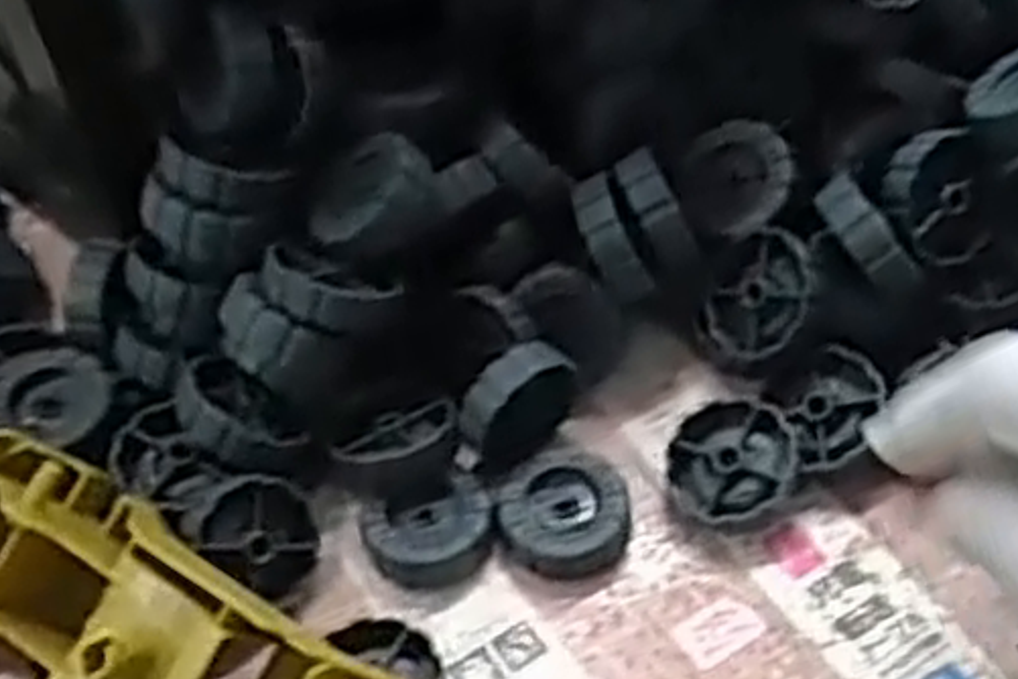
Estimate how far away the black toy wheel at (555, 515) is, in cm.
42.4
